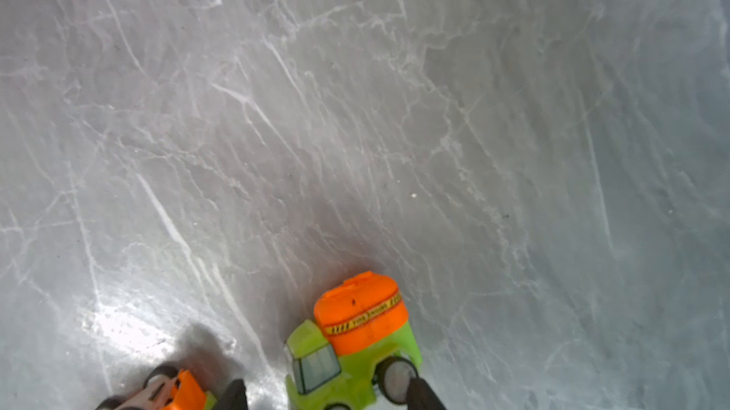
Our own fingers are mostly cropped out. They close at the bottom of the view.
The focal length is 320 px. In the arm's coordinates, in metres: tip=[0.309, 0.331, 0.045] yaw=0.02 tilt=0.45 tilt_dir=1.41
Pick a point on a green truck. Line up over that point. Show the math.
Green truck: at (350, 361)
Spot straight below the gripper: (329, 397)
Error right in the picture: about 0.006 m
Error up in the picture: about 0.008 m
Picture right, in the arm's axes = (cos(yaw), sin(yaw)) = (cos(0.02), sin(0.02)) = (1.000, 0.020)
Picture up, in the arm's axes = (-sin(yaw), cos(yaw)) = (-0.020, 1.000)
Move = error right * picture right + error up * picture up = 0.006 * (1.000, 0.020) + 0.008 * (-0.020, 1.000) = (0.006, 0.008) m
Goal = tip + move = (0.309, 0.331) + (0.006, 0.008) = (0.315, 0.339) m
Length of the move = sqrt(0.006^2 + 0.008^2) = 0.010 m
Lined up to begin with (within 0.02 m)? 0.010 < 0.02, so yes
